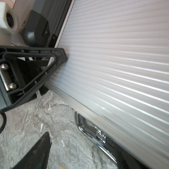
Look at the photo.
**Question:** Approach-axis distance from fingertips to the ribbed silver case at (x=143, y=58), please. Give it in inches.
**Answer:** 0.3

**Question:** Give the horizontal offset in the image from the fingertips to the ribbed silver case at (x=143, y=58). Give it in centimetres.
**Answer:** 4.4 to the right

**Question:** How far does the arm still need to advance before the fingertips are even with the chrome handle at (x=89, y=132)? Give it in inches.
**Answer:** 1.5

